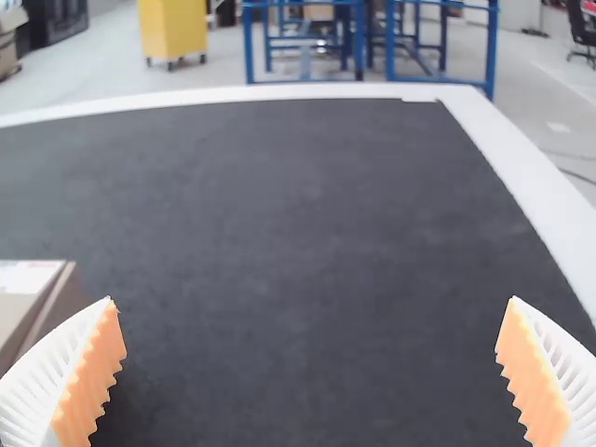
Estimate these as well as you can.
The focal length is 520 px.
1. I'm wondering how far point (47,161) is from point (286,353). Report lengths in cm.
59.5 cm
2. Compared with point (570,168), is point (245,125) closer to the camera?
yes
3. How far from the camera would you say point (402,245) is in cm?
49.7 cm
